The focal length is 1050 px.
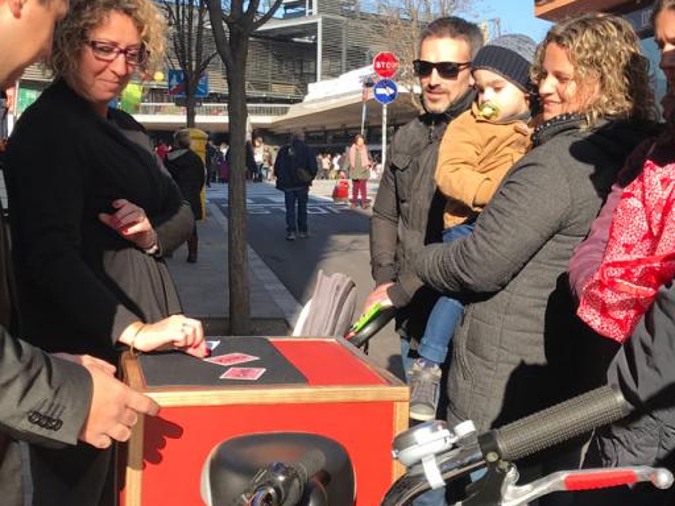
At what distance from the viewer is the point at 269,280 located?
12.8 m

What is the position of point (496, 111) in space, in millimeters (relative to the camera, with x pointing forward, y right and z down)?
(3415, 519, -463)

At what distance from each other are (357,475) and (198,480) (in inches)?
12.4

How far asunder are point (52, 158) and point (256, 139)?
54819mm

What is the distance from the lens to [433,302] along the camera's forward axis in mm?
3736

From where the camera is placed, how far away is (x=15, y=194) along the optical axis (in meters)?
2.70

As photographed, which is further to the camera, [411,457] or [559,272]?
[559,272]

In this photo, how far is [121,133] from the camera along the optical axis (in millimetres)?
2912

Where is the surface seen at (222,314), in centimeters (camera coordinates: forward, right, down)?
(988, -108, 57)

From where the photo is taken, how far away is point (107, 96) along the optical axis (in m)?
2.78

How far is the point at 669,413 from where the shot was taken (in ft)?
5.14

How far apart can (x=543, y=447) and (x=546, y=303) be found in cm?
149

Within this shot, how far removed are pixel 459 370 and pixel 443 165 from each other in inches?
30.6

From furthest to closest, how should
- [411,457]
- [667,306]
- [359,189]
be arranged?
[359,189] → [667,306] → [411,457]

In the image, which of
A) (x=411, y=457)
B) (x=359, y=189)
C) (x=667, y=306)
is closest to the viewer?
(x=411, y=457)

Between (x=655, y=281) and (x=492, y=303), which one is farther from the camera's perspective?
(x=492, y=303)

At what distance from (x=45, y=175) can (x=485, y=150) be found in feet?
4.64

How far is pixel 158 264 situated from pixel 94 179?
13.1 inches

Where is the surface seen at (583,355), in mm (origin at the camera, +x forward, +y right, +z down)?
(2689, 629, 261)

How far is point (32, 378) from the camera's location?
1731mm

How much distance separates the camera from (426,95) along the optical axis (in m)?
4.09

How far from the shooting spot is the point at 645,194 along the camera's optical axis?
6.44ft

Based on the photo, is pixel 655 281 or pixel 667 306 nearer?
pixel 667 306
